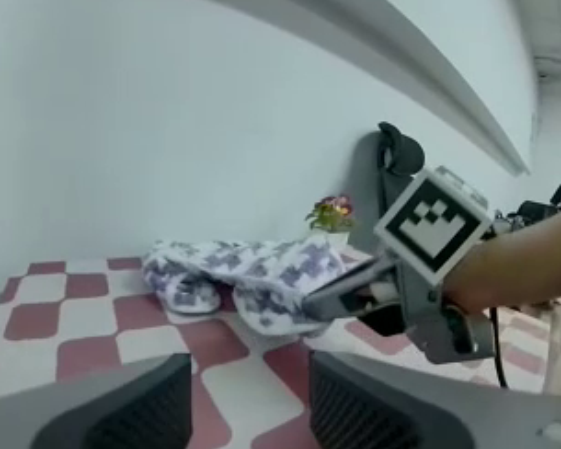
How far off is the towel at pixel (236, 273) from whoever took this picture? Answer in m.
The camera is 0.379 m from the towel at pixel (236, 273).
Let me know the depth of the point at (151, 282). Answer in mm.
360 mm, roughly.
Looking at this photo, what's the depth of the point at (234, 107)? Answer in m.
Roughly 0.618 m.
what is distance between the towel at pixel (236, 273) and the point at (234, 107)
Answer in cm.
About 42.4 cm apart.
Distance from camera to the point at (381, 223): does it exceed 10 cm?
yep
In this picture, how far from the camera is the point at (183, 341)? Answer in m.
Roughly 0.294 m from the viewpoint.
